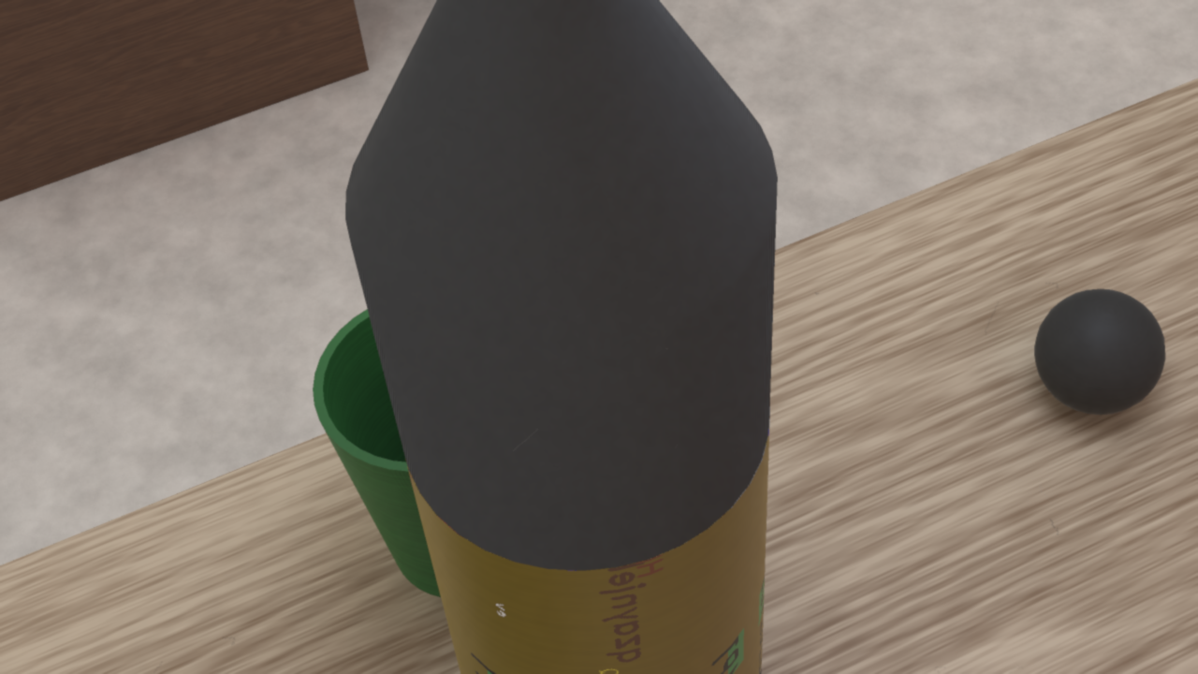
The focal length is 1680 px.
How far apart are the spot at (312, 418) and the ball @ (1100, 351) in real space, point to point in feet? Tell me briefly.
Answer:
I'd say 4 ft.
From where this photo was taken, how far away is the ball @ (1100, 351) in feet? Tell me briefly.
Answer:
Depth: 2 ft.
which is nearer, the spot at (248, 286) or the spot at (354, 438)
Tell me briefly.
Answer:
Should be the spot at (354, 438).
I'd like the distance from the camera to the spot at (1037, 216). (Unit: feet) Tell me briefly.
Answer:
I'd estimate 2 ft.
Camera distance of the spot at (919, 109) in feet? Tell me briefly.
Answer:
7 ft, roughly.
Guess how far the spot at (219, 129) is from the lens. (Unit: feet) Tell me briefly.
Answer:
About 7 ft from the camera.
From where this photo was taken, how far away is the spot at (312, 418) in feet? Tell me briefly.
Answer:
6 ft.
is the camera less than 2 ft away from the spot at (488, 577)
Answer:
yes
